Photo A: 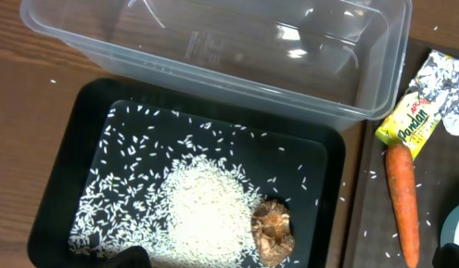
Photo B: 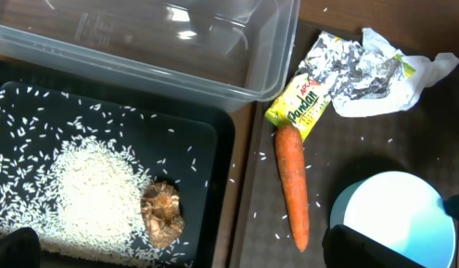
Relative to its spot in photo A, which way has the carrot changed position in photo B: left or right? Left.
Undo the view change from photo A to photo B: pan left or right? Left.
